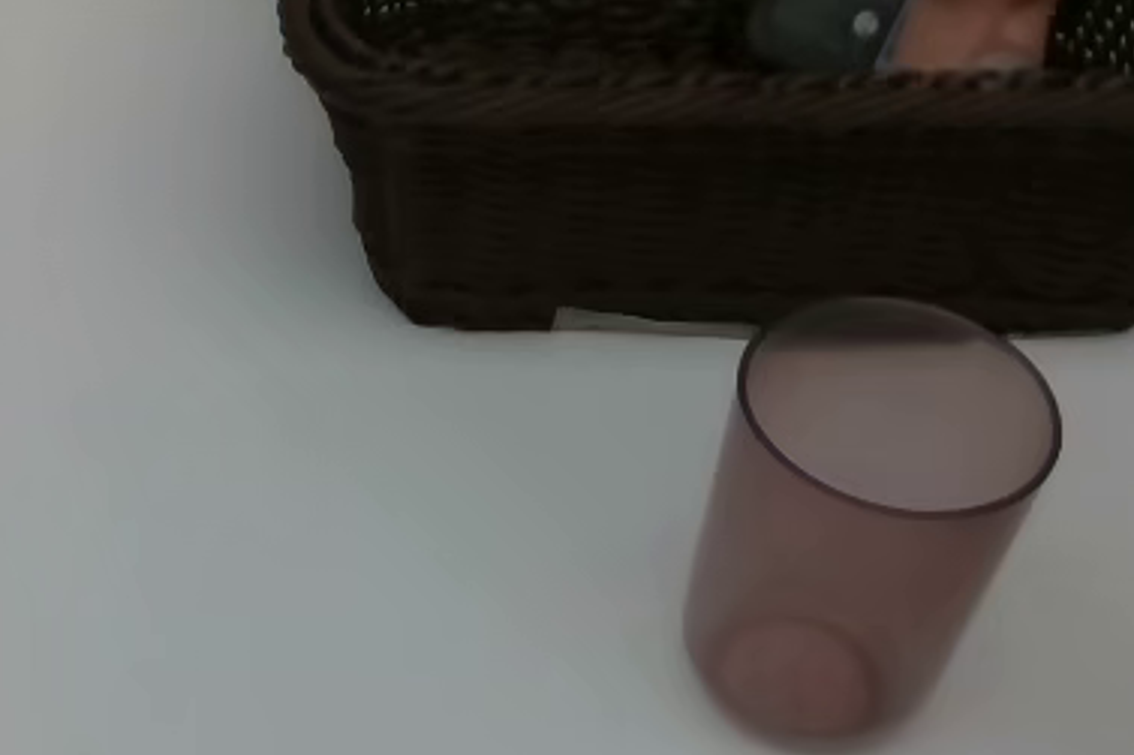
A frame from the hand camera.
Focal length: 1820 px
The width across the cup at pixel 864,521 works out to 6.4 centimetres.
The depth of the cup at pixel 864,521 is 37.7 centimetres.
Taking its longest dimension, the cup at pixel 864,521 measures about 10.7 centimetres.
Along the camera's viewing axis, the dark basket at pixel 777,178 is 48.2 centimetres out.
